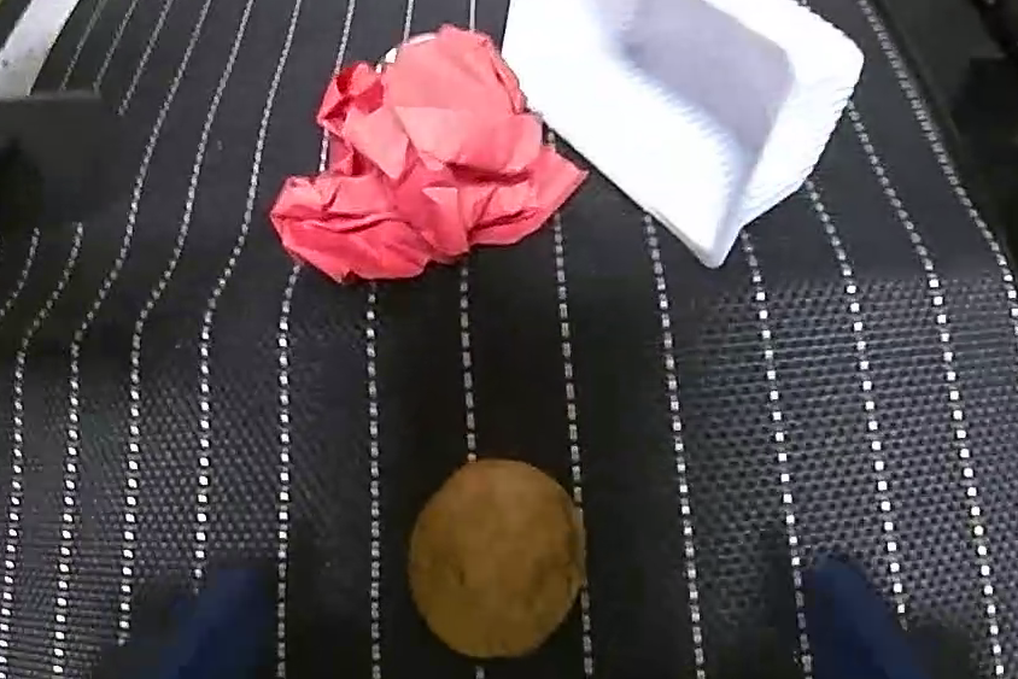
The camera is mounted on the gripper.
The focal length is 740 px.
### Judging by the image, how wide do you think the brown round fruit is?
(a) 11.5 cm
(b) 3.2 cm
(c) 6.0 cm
(b)

